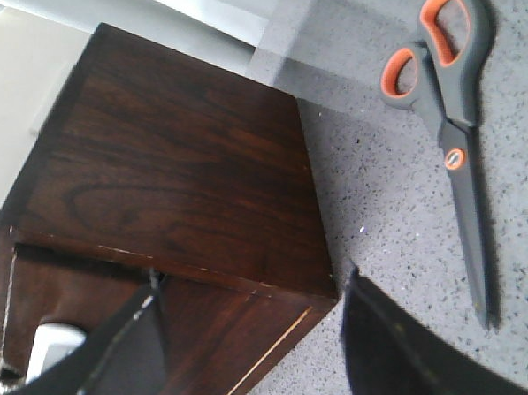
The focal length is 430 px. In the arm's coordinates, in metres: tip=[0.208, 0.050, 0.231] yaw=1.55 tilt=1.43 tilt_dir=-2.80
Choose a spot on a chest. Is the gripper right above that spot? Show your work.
Chest: at (175, 169)
Where the gripper would land: right of the image
Gap right in the image ≈ -0.100 m
Gap up in the image ≈ 0.171 m
Image right, in the arm's axes = (cos(yaw), sin(yaw)) = (cos(1.55), sin(1.55)) = (0.021, 1.000)
Image up, in the arm's axes = (-sin(yaw), cos(yaw)) = (-1.000, 0.021)
Move = gap right · image right + gap up · image up = -0.100 · (0.021, 1.000) + 0.171 · (-1.000, 0.021) = (-0.173, -0.096) m
New position = tip + move = (0.208, 0.050) + (-0.173, -0.096) = (0.035, -0.046) m
Distance to move = √((-0.173)² + (-0.096)²) = 0.198 m
Lined up (within 0.02 m)? 0.198 ≥ 0.02, so no
